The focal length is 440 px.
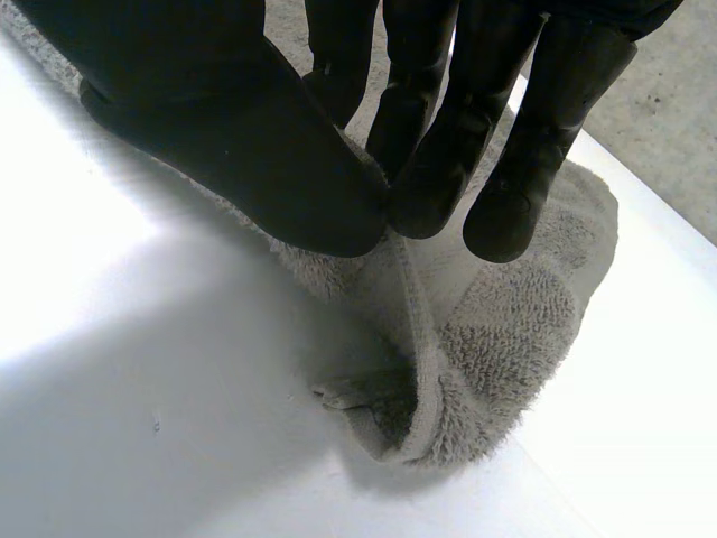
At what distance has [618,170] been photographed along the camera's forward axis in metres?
0.553

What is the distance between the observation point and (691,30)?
50.2 cm

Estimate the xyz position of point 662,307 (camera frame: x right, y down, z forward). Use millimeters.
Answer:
(267, 37, 379)

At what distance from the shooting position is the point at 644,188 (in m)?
0.556

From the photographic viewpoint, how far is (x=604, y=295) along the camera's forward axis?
1.150ft

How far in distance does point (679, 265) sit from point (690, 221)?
0.147 metres

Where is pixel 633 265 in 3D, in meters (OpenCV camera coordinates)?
(0.257, 0.000, 0.403)

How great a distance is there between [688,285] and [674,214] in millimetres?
163

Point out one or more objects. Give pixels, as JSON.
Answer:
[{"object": "towel", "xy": [503, 324]}]

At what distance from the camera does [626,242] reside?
1.399 ft

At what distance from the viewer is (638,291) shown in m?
0.376

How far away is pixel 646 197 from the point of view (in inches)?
21.09

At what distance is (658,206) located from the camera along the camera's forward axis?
0.534m
